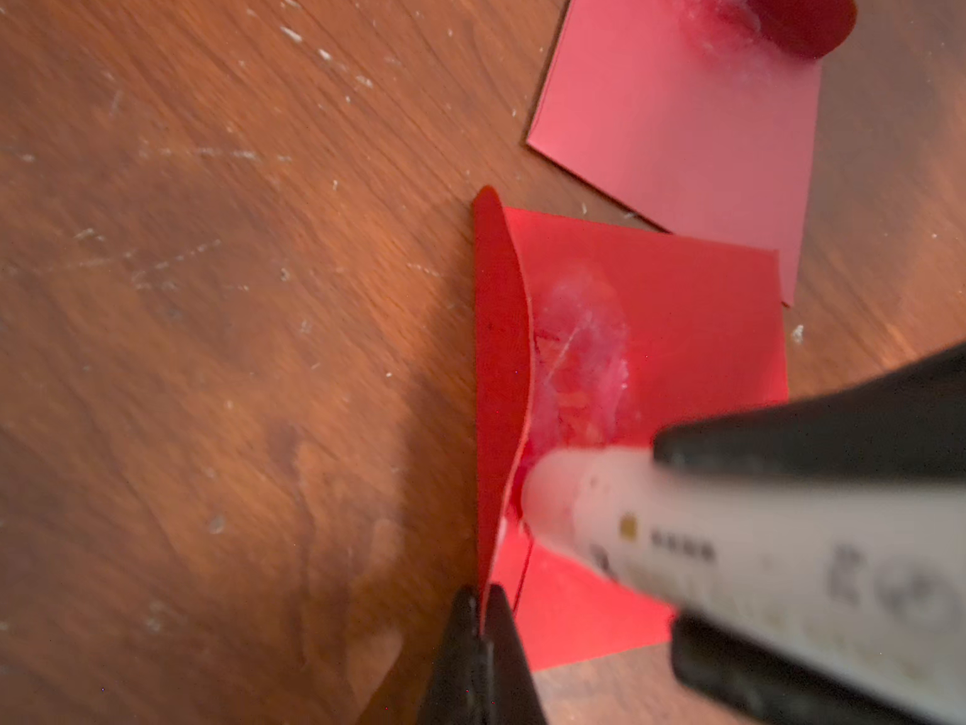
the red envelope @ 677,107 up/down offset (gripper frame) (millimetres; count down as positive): -95
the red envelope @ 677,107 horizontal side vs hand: right
